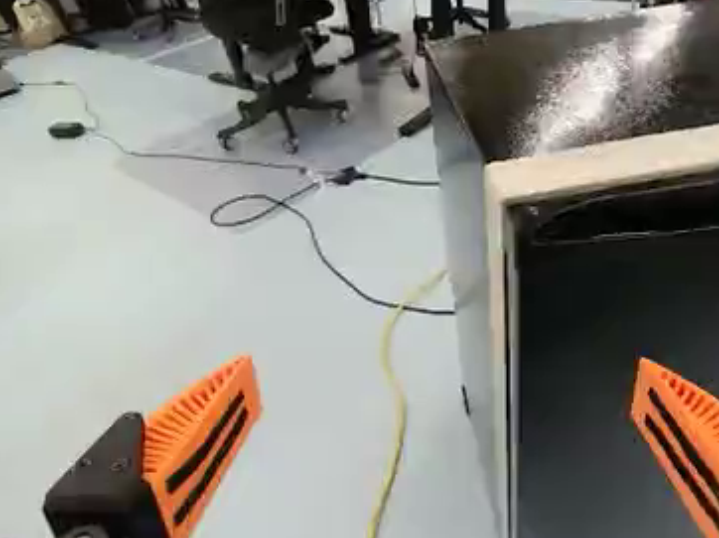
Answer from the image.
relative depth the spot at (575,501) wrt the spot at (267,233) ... -4.2 feet.
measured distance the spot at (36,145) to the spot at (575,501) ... 10.9 feet.
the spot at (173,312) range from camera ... 5.1 feet.
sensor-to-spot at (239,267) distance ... 5.5 feet.
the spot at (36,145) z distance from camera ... 9.8 feet.
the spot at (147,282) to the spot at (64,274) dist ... 1.2 feet.
